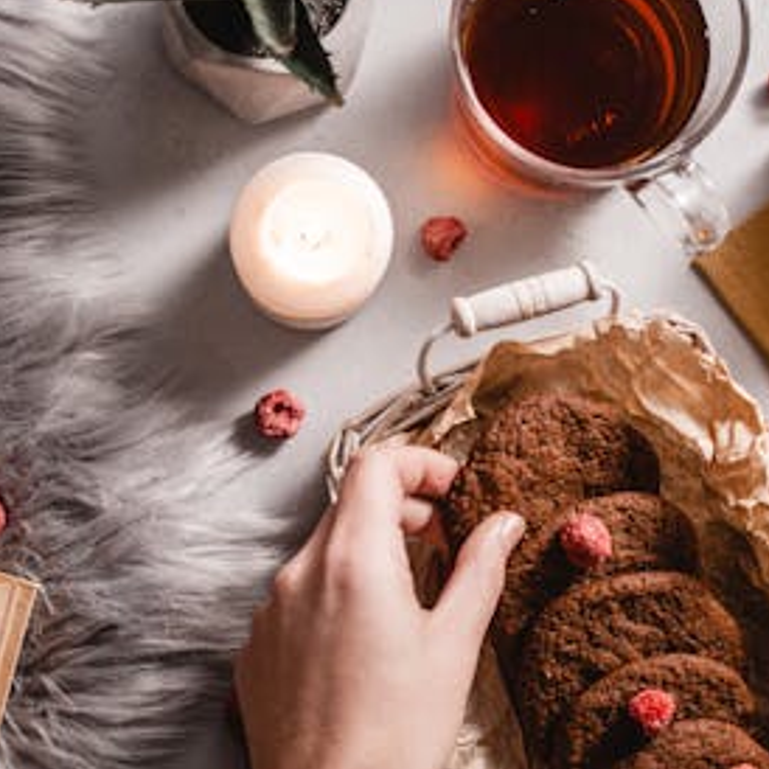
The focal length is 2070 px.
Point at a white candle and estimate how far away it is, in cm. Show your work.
Position in the image: (310, 239)
Edges: (301, 326), (321, 152)
Apparent size = √((321 − 301)² + (326 − 152)²) = 175 px
True size ≈ 6.9 cm
Distance from the camera = focal length × true size / apparent size = 2070 × 6.9 / 175 = 81.6 cm
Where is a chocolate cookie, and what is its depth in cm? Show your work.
Position in the image: (616, 638)
Edges: (517, 677), (714, 599)
Apparent size = √((714 − 517)² + (677 − 599)²) = 212 px
True size ≈ 7.9 cm
Distance from the camera = focal length × true size / apparent size = 2070 × 7.9 / 212 = 77.1 cm
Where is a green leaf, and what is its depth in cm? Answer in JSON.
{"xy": [312, 63], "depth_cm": 75.6}
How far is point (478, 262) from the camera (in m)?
0.859
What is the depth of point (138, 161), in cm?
85.3
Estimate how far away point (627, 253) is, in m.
0.860
